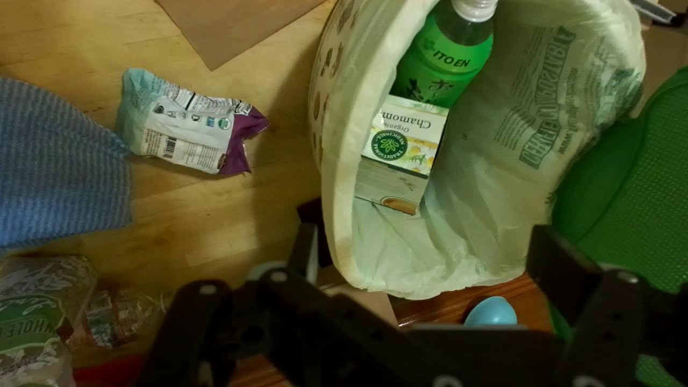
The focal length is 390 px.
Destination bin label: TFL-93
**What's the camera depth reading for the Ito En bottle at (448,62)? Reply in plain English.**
Approximately 29.1 cm.

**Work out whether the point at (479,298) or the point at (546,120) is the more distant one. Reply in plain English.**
The point at (479,298) is the farther one.

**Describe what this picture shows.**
A robot gripper's view looks down on a lined bin holding a green bottle and a tea box, with a crumpled snack wrapper and a blue cloth on the wooden surface beside it.

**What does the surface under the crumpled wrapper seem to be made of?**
Light-coloured wood

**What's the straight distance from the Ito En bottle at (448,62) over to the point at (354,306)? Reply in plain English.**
Straight line: 24.5 cm.

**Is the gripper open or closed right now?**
The gripper looks open, with its two dark fingers spread wide apart.

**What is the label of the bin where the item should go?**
TFL-93

